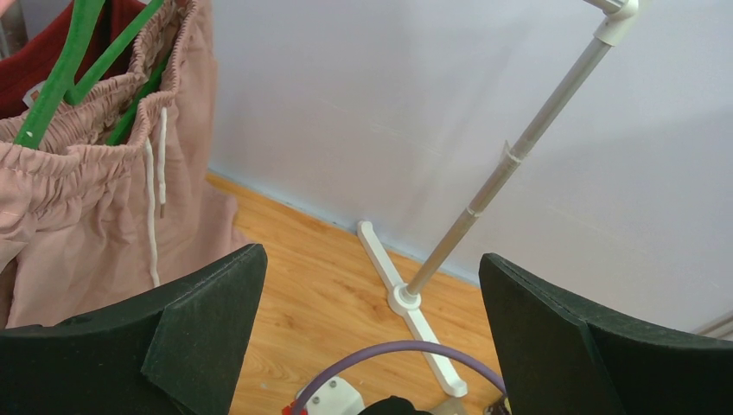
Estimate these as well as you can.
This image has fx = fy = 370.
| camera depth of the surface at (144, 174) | 281 millimetres |
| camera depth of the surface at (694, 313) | 812 millimetres |
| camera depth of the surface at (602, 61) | 545 millimetres |
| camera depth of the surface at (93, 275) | 249 millimetres |
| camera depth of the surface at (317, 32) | 573 millimetres |
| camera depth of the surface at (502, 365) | 122 millimetres |
